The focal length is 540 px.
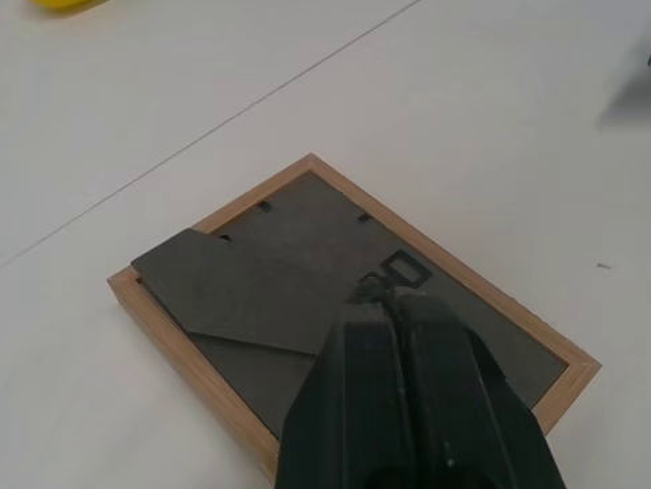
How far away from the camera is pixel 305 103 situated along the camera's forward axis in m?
0.296

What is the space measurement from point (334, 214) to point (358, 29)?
0.193 m

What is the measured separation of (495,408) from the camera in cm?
6.4

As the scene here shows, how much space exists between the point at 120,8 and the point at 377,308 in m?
0.364

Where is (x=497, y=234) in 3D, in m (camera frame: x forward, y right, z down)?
(0.219, 0.071, -0.004)

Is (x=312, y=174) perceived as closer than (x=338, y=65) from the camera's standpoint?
Yes

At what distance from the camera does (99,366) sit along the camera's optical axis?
18.4 cm

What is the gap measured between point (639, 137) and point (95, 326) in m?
0.262

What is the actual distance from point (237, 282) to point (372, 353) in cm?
10.7

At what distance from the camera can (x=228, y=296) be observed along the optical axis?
0.547 ft

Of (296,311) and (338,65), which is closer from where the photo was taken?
(296,311)

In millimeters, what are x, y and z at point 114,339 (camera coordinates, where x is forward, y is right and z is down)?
(191, -75, 34)

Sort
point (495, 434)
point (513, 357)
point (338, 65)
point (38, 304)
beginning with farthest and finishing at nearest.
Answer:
point (338, 65) → point (38, 304) → point (513, 357) → point (495, 434)

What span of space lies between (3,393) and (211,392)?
0.085 meters

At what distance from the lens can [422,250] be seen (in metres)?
0.176

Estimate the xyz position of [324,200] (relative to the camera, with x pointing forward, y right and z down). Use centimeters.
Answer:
(20.2, 0.0, -1.6)

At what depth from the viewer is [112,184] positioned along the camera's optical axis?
0.249 m

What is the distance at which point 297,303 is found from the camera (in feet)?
0.535

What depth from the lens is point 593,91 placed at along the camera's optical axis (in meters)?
0.283

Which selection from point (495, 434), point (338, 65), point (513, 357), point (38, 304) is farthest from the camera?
point (338, 65)

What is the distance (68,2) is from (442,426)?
0.385 meters

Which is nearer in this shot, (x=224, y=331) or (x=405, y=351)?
(x=405, y=351)

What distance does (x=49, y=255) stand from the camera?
22.4 cm
